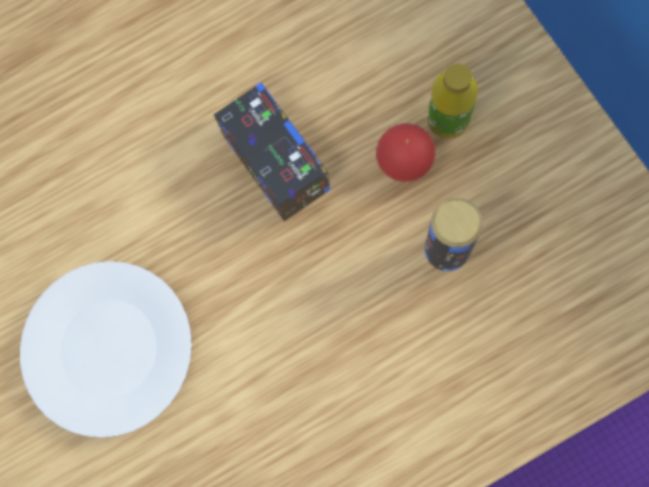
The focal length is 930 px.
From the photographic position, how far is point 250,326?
3.609 feet

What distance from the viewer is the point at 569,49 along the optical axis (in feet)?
5.31

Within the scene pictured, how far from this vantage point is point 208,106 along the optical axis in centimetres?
116.7

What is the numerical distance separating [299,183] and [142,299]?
23.6 cm

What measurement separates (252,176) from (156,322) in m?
0.21

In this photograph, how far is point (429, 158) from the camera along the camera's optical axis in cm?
108.5

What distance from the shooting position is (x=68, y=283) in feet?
3.63

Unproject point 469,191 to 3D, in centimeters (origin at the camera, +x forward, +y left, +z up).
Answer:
(112.6, -17.3, 6.2)

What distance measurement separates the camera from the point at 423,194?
112.7 cm

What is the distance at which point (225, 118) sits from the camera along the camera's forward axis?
3.550ft

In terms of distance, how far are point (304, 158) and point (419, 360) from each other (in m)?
0.27

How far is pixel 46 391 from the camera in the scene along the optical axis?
42.49 inches

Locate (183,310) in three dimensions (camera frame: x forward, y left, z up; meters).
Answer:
(1.089, 0.166, -0.079)

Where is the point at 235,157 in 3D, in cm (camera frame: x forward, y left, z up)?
(114.9, 11.0, 10.6)

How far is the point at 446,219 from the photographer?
98.1 cm

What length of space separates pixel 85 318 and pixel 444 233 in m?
0.44
